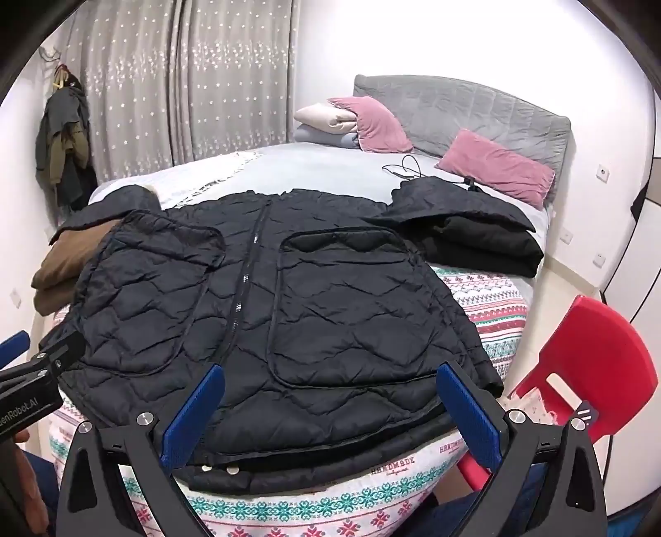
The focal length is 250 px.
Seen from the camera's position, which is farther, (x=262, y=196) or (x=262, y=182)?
(x=262, y=182)

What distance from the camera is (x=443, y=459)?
182 millimetres

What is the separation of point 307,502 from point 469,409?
0.162 metres

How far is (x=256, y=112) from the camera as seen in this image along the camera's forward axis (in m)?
2.188

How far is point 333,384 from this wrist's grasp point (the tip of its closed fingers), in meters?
0.104

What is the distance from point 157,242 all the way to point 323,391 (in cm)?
35.9

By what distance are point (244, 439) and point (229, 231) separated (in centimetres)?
39.4

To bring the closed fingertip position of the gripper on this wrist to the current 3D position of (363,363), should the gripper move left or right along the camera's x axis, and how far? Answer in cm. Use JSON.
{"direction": "right", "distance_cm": 3.0}

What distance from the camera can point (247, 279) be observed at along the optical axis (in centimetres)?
34.2

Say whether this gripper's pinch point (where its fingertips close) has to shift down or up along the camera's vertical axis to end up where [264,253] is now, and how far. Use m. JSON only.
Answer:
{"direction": "up", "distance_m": 0.097}

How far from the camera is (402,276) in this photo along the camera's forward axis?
0.371 meters

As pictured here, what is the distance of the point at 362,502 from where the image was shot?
151mm

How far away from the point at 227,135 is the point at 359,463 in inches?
111.54

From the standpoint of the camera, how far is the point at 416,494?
0.162 metres

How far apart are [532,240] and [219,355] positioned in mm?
615

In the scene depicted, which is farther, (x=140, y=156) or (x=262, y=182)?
(x=140, y=156)

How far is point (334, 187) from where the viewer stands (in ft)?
2.522

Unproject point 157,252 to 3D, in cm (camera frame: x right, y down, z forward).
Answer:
(-28.5, -6.2, 34.5)

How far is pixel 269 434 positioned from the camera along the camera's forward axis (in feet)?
0.553

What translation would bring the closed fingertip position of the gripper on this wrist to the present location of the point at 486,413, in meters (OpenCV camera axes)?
(0.050, 0.004, -0.063)

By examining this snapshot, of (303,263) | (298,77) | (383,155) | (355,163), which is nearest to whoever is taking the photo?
(303,263)

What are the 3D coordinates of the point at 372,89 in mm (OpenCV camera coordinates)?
(355, -1729, 1677)

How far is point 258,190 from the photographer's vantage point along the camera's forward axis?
735 mm

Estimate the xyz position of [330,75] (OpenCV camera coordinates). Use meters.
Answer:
(-0.008, -2.220, 1.952)

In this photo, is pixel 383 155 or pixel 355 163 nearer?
pixel 355 163

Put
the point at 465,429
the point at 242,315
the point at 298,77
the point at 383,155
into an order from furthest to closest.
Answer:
the point at 298,77 > the point at 383,155 > the point at 242,315 > the point at 465,429

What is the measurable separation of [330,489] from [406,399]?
0.106m
